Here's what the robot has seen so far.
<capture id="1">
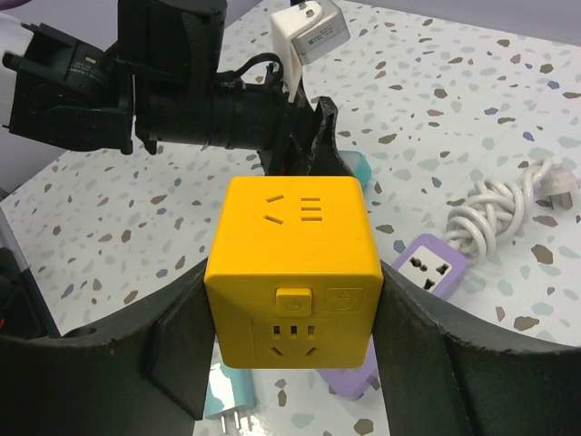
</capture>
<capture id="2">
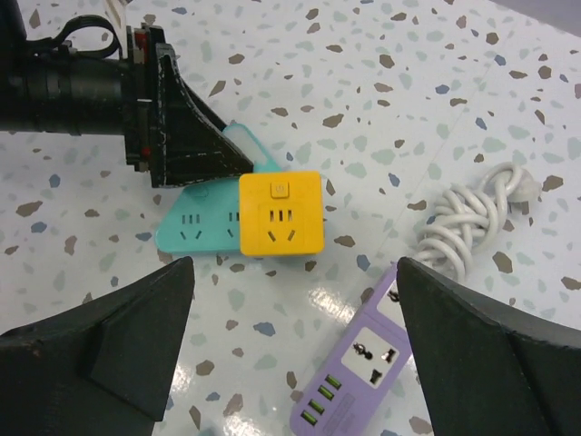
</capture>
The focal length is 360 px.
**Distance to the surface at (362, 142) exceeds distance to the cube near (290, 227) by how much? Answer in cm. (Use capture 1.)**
about 33.4 cm

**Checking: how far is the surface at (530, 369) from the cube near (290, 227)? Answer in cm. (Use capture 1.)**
about 9.0 cm

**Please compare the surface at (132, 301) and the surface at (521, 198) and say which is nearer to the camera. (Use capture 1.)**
the surface at (521, 198)

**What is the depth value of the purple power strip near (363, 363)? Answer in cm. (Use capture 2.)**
about 27.0 cm

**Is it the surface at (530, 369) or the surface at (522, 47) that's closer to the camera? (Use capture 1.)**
the surface at (530, 369)

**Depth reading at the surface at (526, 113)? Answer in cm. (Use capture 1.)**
about 41.9 cm

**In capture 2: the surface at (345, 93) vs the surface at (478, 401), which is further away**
the surface at (345, 93)

